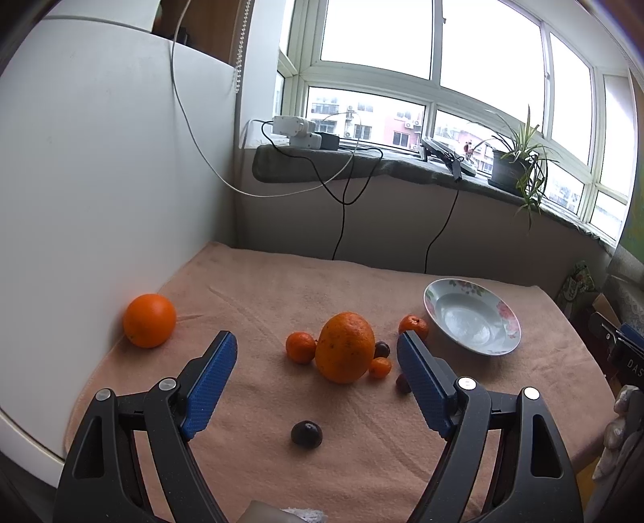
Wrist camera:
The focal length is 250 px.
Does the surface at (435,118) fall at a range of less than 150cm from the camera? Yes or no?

Yes.

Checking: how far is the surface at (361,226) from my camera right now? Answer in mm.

Approximately 576mm.

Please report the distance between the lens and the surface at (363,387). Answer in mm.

Approximately 244mm.

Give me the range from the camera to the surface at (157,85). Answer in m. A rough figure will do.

Approximately 0.21m.

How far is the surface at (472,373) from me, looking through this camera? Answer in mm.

Approximately 255mm.

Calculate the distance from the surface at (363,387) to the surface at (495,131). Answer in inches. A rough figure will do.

Approximately 60in.

